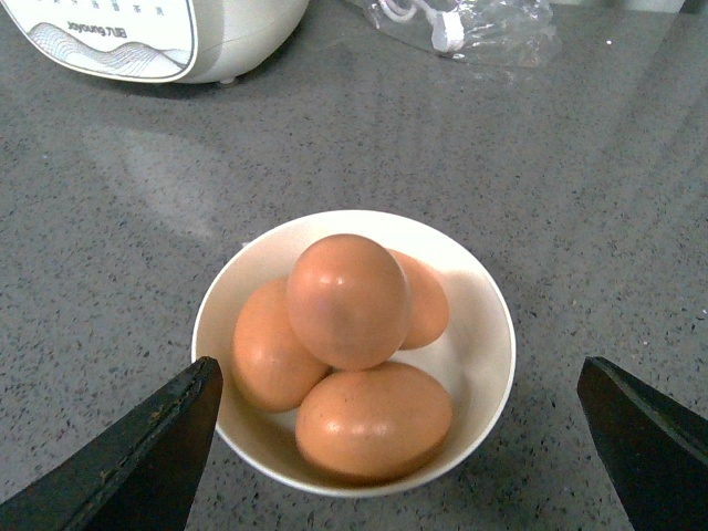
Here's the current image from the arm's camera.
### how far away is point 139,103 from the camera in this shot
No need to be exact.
350 mm

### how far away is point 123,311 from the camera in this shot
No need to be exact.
224 mm

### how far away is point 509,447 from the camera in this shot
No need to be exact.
181 mm

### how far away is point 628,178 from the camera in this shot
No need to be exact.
290 mm

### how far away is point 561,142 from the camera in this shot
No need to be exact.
315 mm

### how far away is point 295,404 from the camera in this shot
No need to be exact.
162 mm

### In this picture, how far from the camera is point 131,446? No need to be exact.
71 mm

